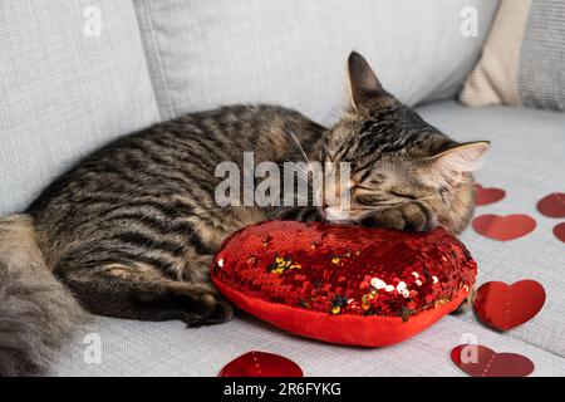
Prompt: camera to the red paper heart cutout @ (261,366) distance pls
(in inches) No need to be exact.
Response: 29 in

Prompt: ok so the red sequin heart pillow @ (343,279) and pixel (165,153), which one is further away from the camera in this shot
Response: pixel (165,153)

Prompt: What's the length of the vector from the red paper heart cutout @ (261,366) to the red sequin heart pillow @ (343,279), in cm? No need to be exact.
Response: 9 cm

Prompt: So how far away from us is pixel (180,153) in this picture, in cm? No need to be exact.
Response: 92 cm

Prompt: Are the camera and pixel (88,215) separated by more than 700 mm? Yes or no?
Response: yes

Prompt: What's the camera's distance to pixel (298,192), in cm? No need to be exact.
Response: 94 cm

